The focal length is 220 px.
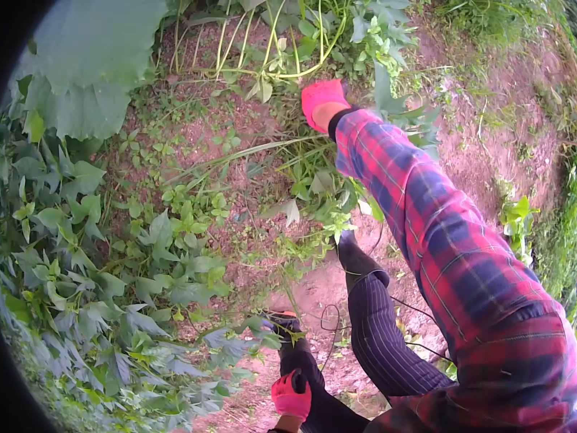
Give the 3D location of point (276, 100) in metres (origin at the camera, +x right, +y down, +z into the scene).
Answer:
(-0.034, -0.249, 0.435)

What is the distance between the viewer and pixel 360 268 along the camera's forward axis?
598 millimetres

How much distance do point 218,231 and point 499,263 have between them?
54.0 cm

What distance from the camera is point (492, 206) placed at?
0.702 meters

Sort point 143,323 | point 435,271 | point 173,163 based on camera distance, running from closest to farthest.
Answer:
point 435,271, point 143,323, point 173,163

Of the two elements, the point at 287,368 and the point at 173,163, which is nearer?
the point at 173,163

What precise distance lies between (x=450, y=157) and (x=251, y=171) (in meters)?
0.874

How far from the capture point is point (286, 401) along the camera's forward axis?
0.373m

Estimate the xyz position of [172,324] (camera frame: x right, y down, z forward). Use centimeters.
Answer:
(-24.1, 21.2, 36.5)

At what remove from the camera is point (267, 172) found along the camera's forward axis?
0.498 metres

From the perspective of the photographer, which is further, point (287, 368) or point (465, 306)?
point (287, 368)

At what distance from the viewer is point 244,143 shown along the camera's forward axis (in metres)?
0.452

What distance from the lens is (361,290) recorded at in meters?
0.513

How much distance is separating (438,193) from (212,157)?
0.431 meters

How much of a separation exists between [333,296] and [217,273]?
575 mm

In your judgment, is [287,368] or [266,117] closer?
[266,117]

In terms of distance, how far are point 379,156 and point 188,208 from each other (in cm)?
35.1

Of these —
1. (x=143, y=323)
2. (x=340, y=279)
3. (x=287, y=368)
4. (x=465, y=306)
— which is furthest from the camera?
(x=340, y=279)

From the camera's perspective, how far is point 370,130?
9.94 inches

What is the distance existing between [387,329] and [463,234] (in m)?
0.331

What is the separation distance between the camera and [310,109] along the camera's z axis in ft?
1.257

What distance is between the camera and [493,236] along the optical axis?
13.3 centimetres

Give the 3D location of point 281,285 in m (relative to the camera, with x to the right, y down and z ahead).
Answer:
(-0.030, 0.242, 0.760)
